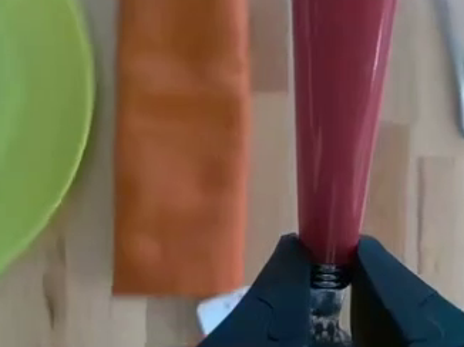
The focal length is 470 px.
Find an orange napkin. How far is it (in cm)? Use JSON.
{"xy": [182, 135], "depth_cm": 26.5}
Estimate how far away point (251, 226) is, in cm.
29.3
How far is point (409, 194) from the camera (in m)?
0.315
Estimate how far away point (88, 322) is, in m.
0.274
